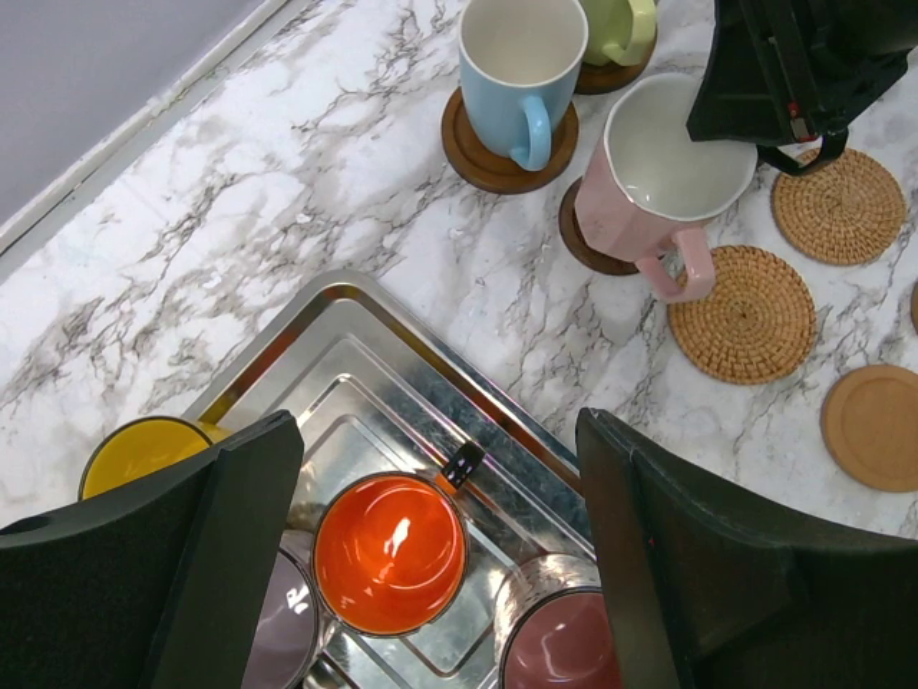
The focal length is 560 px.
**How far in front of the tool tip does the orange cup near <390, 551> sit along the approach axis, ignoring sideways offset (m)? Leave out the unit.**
0.051

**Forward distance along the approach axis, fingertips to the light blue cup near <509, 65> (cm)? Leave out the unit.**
35.0

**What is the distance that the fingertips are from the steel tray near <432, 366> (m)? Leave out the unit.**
0.268

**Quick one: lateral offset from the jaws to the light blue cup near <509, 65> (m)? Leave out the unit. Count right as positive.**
0.044

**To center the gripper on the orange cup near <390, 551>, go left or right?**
left

